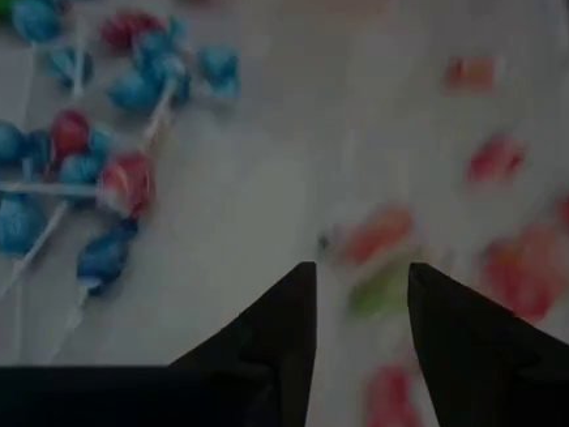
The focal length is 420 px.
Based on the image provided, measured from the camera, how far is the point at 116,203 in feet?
0.662

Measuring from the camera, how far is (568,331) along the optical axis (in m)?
0.245

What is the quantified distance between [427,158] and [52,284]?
22.6cm

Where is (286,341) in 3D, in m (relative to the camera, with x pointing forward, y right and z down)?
(0.067, 0.000, 0.020)

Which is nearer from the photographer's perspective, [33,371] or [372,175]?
[33,371]

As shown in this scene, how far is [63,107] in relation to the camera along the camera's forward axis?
0.757 ft

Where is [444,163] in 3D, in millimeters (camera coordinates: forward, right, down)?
(281, 110, -34)

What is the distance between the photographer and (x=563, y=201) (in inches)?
11.39

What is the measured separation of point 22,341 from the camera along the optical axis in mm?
189

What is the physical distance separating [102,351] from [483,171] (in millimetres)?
255

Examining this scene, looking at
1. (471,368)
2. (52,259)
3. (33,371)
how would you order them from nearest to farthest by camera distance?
(33,371) < (471,368) < (52,259)

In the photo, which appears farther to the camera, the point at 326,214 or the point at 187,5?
the point at 187,5

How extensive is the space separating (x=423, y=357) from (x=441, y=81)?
0.903ft

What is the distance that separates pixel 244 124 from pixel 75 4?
0.124m

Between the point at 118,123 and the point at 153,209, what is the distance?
2.02 inches

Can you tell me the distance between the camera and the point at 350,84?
0.291 meters

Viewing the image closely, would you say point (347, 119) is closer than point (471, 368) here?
No

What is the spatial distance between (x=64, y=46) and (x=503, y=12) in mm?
360

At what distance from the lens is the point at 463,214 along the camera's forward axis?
26.7cm

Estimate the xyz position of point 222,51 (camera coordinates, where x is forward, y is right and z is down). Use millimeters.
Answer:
(257, -36, -97)

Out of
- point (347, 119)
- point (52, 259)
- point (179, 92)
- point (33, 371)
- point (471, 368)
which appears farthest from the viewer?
point (347, 119)

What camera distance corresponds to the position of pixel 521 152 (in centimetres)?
30.2

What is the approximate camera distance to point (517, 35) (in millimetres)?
360
